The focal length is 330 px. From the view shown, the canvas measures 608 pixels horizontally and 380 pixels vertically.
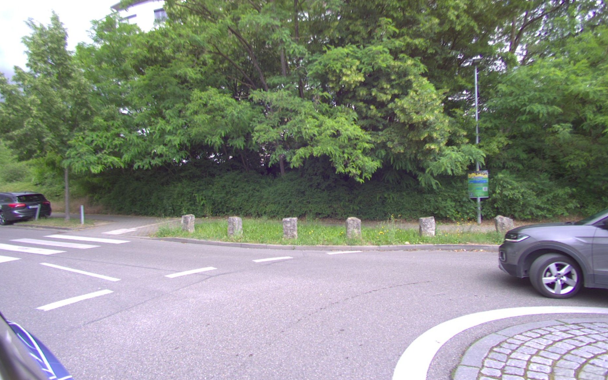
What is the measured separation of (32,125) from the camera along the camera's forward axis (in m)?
12.4

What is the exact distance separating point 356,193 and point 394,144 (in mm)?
3135

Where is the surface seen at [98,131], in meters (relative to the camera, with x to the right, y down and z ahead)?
(-9.79, -2.71, 15.48)

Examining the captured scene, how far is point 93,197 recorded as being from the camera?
18.8m

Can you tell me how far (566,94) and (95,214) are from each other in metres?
21.9

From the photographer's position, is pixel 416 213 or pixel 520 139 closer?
pixel 416 213

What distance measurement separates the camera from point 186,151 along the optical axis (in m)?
16.5

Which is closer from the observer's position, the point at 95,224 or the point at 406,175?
the point at 406,175

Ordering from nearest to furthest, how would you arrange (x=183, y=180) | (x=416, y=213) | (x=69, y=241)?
(x=69, y=241)
(x=416, y=213)
(x=183, y=180)

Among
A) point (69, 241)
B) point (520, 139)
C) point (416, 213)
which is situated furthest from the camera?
point (520, 139)

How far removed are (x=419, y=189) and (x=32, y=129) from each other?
49.9 ft

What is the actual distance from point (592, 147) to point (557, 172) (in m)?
3.51

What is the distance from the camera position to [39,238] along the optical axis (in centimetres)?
1153

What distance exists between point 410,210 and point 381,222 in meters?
1.22

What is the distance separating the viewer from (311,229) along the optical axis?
1104 cm

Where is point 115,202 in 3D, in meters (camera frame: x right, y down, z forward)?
(-10.27, 0.66, 17.75)

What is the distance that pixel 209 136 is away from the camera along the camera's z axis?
1452cm

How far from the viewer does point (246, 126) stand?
1409cm

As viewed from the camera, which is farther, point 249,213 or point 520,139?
point 520,139

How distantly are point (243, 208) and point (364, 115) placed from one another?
6.78m

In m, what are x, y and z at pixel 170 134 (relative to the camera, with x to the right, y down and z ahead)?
(-5.37, -2.19, 13.06)

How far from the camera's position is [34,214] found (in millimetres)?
15041

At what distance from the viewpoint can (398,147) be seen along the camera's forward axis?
423 inches
